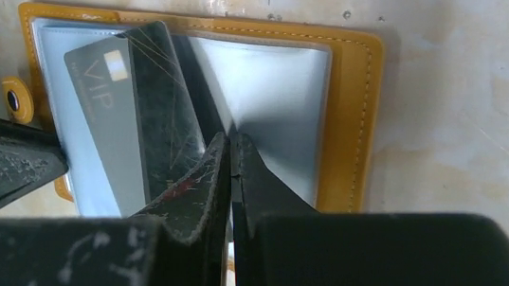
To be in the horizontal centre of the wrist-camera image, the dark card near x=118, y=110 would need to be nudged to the right.
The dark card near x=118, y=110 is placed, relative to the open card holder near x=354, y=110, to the left in this shot.
